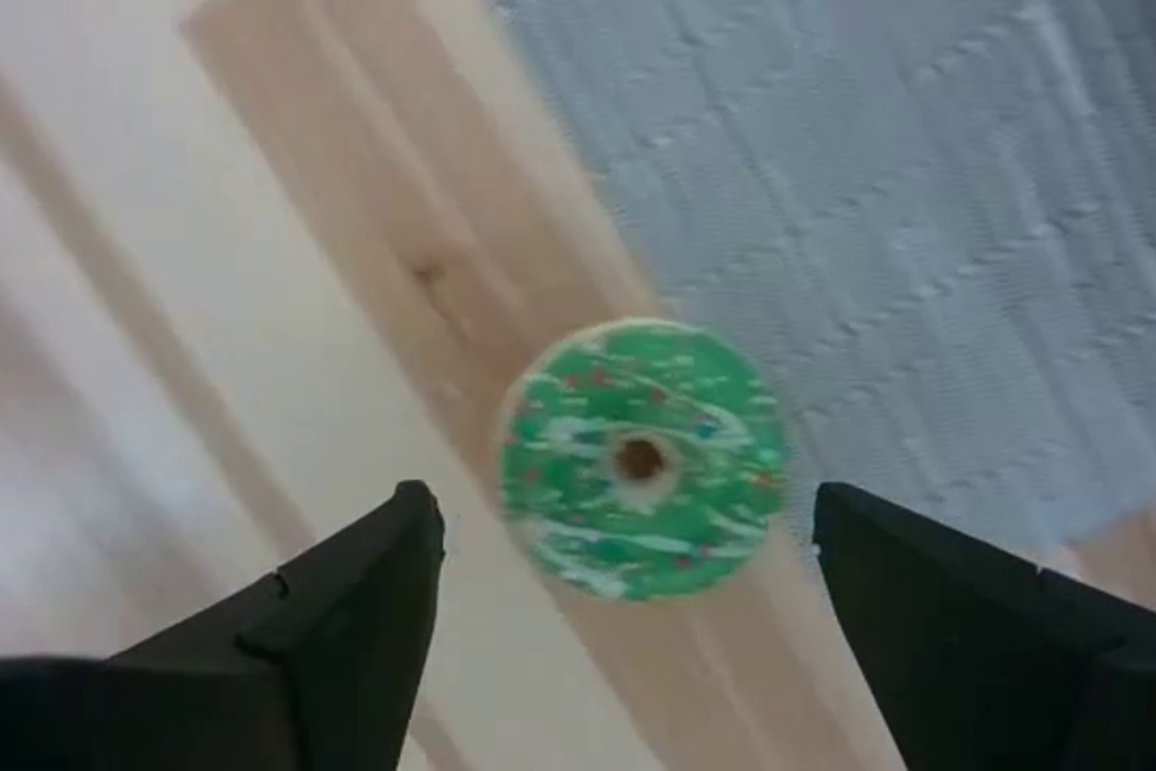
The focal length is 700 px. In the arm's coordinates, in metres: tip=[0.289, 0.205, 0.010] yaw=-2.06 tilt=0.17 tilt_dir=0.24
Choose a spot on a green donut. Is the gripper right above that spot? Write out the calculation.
Green donut: pixel (643, 455)
Going straight down, the gripper lands at: (633, 498)
Error right in the picture ≈ 0.001 m
Error up in the picture ≈ 0.006 m
Picture right, in the arm's axes = (cos(yaw), sin(yaw)) = (cos(-2.06), sin(-2.06)) = (-0.470, -0.883)
Picture up, in the arm's axes = (-sin(yaw), cos(yaw)) = (0.883, -0.470)
Move = error right · picture right + error up · picture up = 0.001 · (-0.470, -0.883) + 0.006 · (0.883, -0.470) = (0.005, -0.004) m
Goal = tip + move = (0.289, 0.205) + (0.005, -0.004) = (0.294, 0.201) m
Distance to move = √(0.005² + (-0.004)²) = 0.006 m
Lined up (within 0.02 m)? 0.006 < 0.02, so yes
